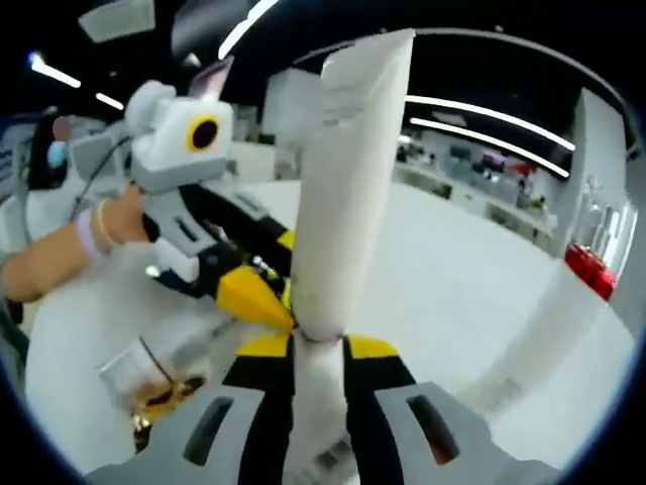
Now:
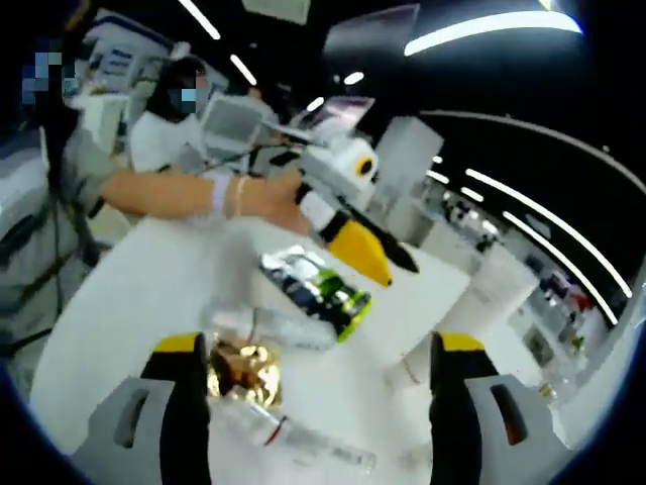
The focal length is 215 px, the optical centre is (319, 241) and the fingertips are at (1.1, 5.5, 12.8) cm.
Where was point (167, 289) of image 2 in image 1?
[80, 360]
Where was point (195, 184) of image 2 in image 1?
[64, 238]
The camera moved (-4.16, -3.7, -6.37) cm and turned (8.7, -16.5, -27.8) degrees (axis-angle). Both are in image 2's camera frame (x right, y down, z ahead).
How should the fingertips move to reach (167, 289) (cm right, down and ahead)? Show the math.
In image 1: (80, 360)
Lens distortion: too large to triangulate
Depth: about 18.0 cm
Right of the camera: about -16.0 cm
Down from the camera: about 5.0 cm
Offset = (right, down, depth) - fingertips = (-16.0, 5.0, 18.0) - (1.1, 5.5, 12.8) = (-17.1, -0.5, 5.2) cm
Between the fingers? no
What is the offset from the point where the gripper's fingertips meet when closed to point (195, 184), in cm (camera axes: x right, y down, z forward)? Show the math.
In image 1: (64, 238)
Lens distortion: too large to triangulate
Depth: about 25.2 cm
Right of the camera: about -17.0 cm
Down from the camera: about -7.8 cm
Offset = (right, down, depth) - fingertips = (-17.0, -7.8, 25.2) - (1.1, 5.5, 12.8) = (-18.1, -13.3, 12.4) cm
Between the fingers? no
